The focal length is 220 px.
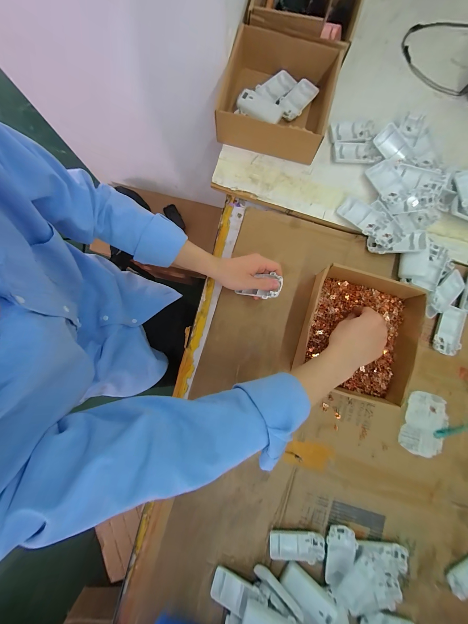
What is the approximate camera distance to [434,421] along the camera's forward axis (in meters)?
0.422

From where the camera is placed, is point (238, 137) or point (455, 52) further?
point (455, 52)

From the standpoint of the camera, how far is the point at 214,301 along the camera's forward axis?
45.7 cm

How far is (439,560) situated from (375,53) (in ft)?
3.320

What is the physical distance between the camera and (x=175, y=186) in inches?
31.57

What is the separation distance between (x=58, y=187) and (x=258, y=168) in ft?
1.176

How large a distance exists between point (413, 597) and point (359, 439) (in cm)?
26.5

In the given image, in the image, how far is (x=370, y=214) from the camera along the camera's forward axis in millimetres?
438

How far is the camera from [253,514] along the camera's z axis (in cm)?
39.8

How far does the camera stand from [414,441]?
0.418 metres

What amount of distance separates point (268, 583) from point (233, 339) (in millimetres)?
411

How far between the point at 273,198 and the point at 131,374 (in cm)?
47.5

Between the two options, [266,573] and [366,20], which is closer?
[266,573]

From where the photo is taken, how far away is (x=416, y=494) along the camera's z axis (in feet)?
1.325

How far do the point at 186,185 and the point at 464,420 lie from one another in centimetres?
95.9

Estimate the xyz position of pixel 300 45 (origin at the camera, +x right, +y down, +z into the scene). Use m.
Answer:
(0.128, -0.510, 0.425)

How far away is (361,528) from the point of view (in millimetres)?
392

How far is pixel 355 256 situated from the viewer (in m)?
0.458

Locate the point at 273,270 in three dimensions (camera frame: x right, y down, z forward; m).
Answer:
(0.073, -0.077, 0.408)

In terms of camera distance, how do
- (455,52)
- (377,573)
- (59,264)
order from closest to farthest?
(59,264) < (377,573) < (455,52)

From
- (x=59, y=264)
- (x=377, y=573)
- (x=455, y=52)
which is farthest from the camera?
(x=455, y=52)

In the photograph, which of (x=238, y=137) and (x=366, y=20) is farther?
(x=366, y=20)

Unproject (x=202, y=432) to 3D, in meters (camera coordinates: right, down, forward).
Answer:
(-0.035, 0.132, 0.245)
